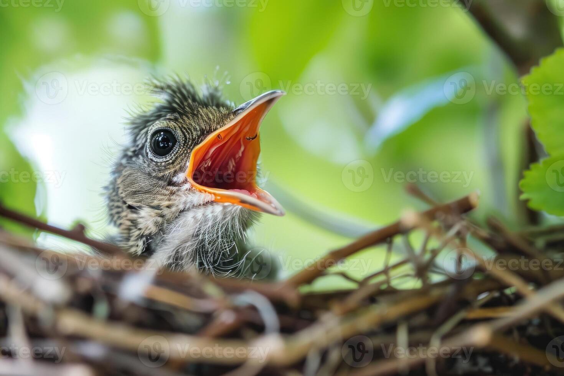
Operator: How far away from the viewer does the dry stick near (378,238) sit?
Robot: 138 mm
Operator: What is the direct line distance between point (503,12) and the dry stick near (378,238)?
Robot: 84 mm
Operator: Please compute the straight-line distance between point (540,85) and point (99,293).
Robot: 108 mm
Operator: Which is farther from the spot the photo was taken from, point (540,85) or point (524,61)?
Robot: point (524,61)
